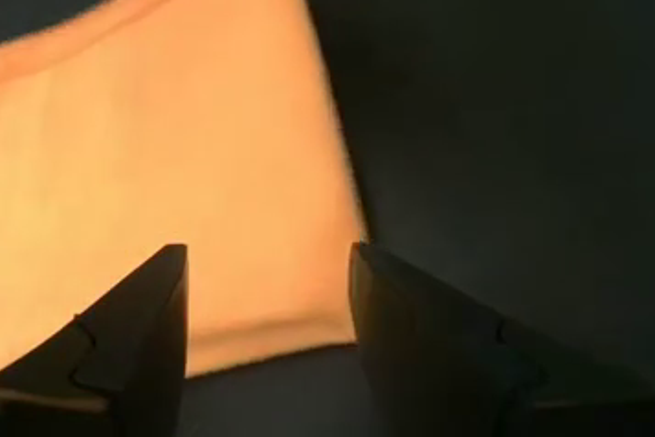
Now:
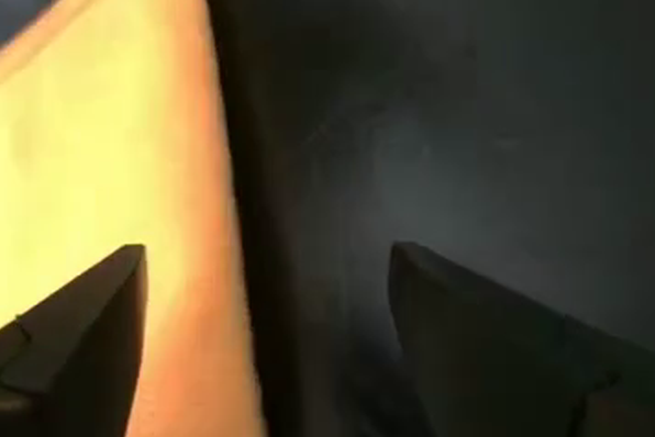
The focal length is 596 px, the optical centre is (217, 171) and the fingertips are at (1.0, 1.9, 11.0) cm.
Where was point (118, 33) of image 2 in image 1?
[221, 14]
